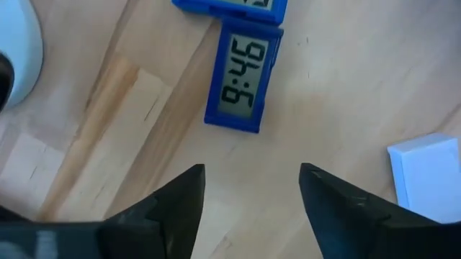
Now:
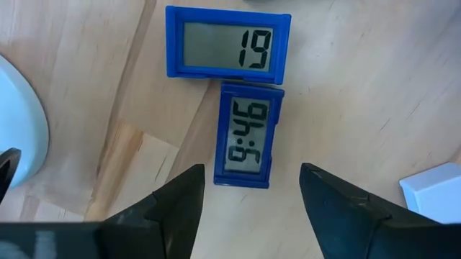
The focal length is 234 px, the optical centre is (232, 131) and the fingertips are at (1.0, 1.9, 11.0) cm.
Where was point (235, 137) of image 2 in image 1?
[230, 77]
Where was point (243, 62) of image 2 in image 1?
out of view
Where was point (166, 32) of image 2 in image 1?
out of view
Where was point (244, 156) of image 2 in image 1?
[237, 98]
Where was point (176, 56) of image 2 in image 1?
out of view
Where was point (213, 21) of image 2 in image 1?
out of view
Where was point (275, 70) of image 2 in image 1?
[277, 9]
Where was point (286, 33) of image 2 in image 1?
out of view
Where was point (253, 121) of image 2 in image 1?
[250, 61]
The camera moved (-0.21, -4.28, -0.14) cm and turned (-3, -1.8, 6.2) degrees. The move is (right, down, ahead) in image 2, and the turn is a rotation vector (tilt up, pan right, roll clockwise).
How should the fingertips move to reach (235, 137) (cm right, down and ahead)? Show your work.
Same point in image 1: (230, 77)
Lens distortion: small
With the camera's turn undone = (230, 77) rotated by (3, 1.8, -6.2) degrees = (231, 64)
Shift in y = 64 - 137 = -73 px
Pixels from centre = 64 - 131 = -67 px
Depth = (focal length * move down - pixels from centre * move ahead) / shift = (234 * (-4.28) - (-67) * (-0.14)) / (-73) = (-1001.52 - 9.38) / (-73) = -1010.9 / (-73) = 13.8 cm
Right of the camera = (x - centre x) * depth / focal length = (235 - 232) * 13.8 / 234 = 0.2 cm
Down from the camera = (y - centre y) * depth / focal length = (137 - 131) * 13.8 / 234 = 0.4 cm
Offset = (right, down, depth) - fingertips = (0.2, 0.4, 13.8) - (1.0, 1.9, 11.0) = (-0.8, -1.5, 2.8) cm
Would the fingertips close on that exact spot? no
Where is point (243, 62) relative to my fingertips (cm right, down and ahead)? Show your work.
Same point in image 1: out of view, so can't triangulate
Depth by eye: about 12.4 cm
Right of the camera = (x - centre x) * depth / focal length = (243 - 232) * 12.4 / 234 = 0.6 cm
Down from the camera = (y - centre y) * depth / focal length = (62 - 131) * 12.4 / 234 = -3.7 cm
Offset = (right, down, depth) - fingertips = (0.6, -3.7, 12.4) - (1.0, 1.9, 11.0) = (-0.4, -5.6, 1.4) cm
Would the fingertips close on that exact spot? no
